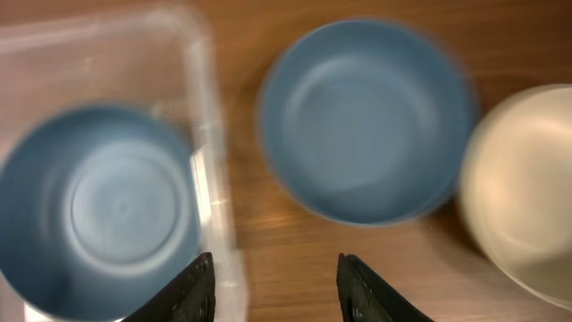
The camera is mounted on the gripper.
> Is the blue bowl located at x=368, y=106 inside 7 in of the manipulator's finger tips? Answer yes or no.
no
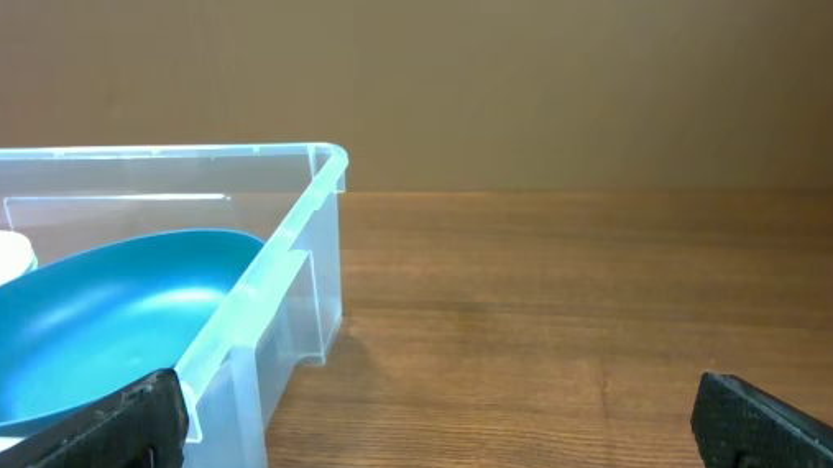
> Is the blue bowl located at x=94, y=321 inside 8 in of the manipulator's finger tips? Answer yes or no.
no
